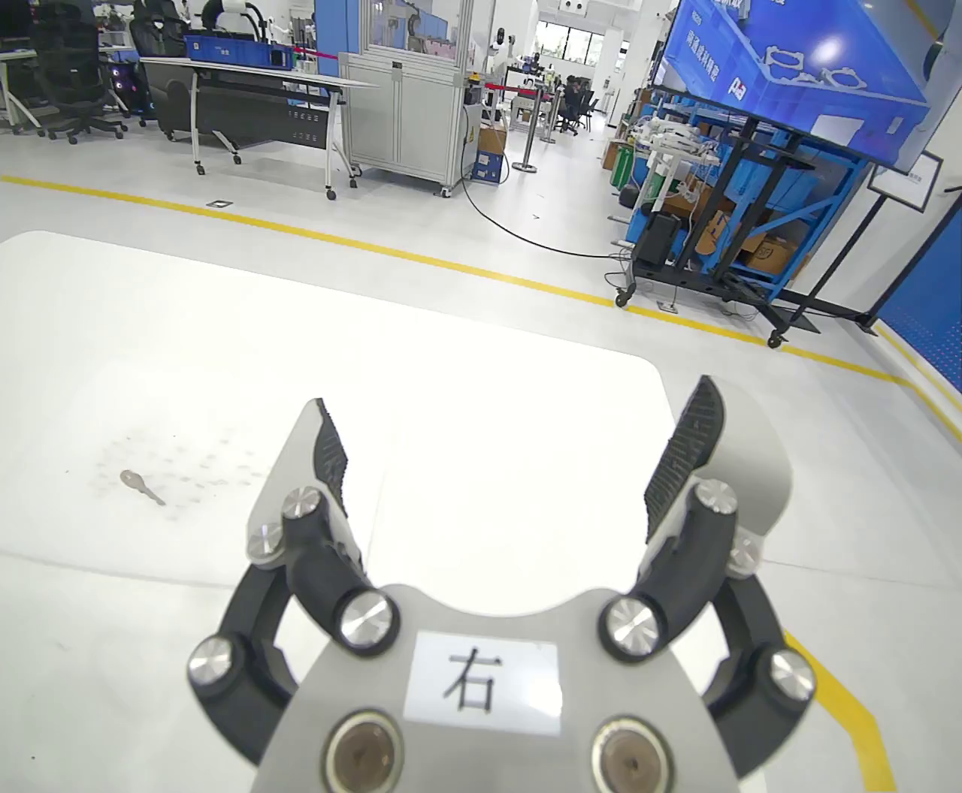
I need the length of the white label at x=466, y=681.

21 millimeters.

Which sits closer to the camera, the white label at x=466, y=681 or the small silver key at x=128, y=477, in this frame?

The white label is the nearer one.

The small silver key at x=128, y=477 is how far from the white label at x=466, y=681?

Somewhere around 373 millimeters.

